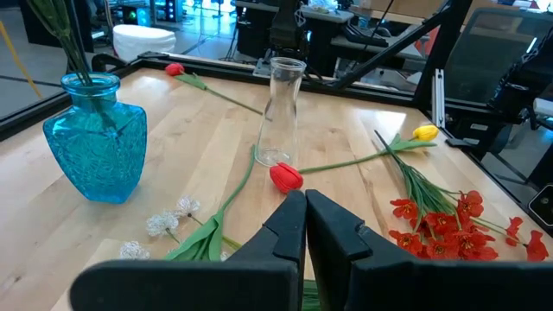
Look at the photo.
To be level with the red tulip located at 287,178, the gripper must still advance 0.217m.
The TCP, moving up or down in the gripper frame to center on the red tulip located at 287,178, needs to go 0.084m down.
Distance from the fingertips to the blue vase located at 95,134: 0.234m.
